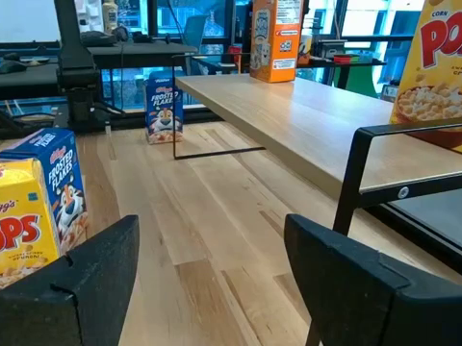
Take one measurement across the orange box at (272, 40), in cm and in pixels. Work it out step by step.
Real size: about 7.2 cm
Edges: (251, 39), (298, 42)
Apparent size = sqrt((298 - 251)^2 + (42 - 39)^2) = 47 px
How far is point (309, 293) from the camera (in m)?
0.09
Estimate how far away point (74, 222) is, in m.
0.35
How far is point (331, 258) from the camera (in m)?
0.08
